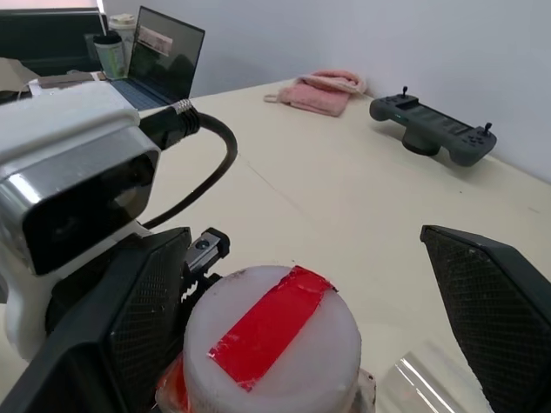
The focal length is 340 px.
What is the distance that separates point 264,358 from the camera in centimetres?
7.7

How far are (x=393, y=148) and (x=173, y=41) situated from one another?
71.0cm

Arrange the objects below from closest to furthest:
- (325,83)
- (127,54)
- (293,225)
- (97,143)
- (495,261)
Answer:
(495,261), (97,143), (293,225), (325,83), (127,54)

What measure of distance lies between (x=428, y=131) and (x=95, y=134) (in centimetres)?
57.1

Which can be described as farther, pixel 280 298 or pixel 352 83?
pixel 352 83

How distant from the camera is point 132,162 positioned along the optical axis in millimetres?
100

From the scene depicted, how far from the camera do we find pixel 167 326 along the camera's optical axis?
7.7cm

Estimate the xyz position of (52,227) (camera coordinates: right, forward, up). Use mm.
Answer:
(-60, 91, -6)

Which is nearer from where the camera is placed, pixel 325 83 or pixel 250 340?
pixel 250 340

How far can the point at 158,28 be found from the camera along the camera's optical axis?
3.277 ft

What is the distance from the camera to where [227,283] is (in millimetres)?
95

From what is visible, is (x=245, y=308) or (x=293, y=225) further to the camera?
(x=293, y=225)

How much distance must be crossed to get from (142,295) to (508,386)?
0.074 metres

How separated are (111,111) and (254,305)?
69mm

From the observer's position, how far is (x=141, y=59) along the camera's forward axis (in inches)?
41.33

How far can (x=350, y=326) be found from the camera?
87 millimetres

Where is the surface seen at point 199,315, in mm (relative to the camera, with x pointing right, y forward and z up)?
(-19, 87, -28)

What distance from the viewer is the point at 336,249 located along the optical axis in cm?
40.7

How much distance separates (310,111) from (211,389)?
0.684 meters

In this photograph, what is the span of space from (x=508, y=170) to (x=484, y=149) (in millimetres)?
102

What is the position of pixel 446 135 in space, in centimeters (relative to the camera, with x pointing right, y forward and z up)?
(27.4, 54.8, 11.5)

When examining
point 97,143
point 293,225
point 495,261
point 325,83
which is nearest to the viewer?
point 495,261

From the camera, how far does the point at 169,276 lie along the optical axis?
0.081 m
